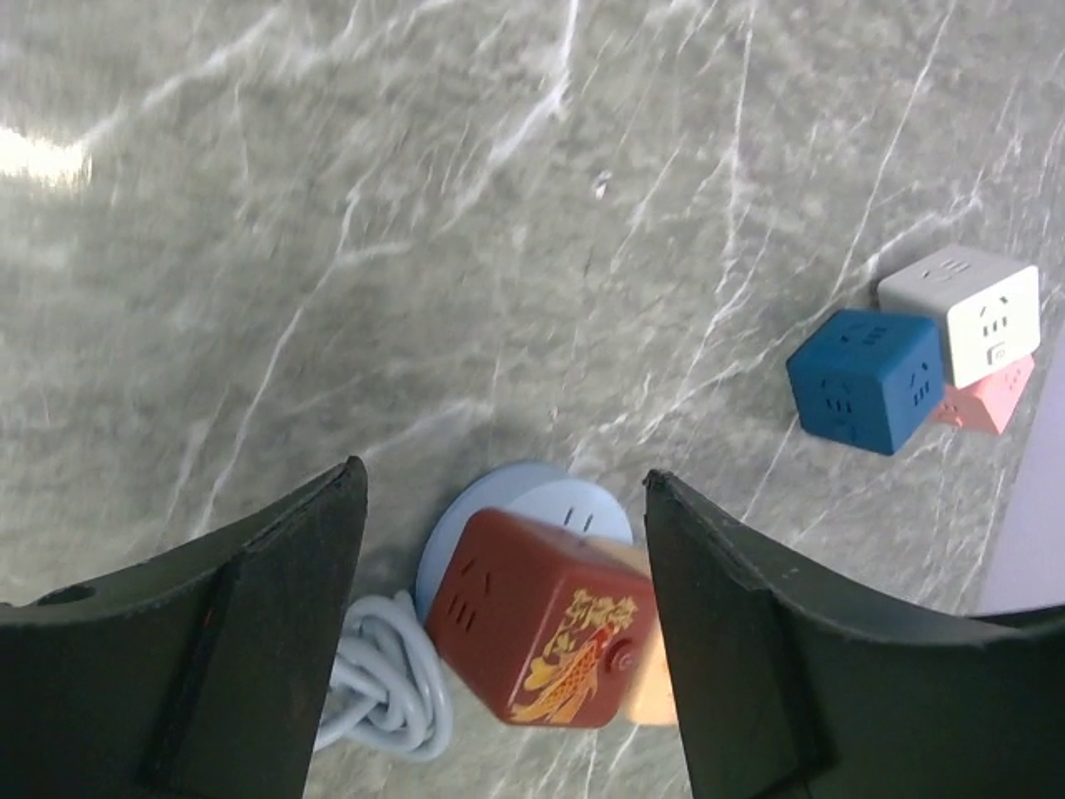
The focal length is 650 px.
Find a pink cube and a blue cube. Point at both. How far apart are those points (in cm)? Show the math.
Pink cube: pixel (982, 406), depth ≈ 42.9 cm
Blue cube: pixel (867, 378), depth ≈ 35.2 cm
Gap in the image plane ≈ 11.9 cm
Depth gap = 42.9 − 35.2 = 7.7 cm
Total distance = √(gap in the image plane² + depth gap²) = √(11.9² + 7.7²) = 14.2 cm
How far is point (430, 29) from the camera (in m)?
0.23
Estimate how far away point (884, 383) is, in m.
0.35
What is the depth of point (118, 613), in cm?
6.7
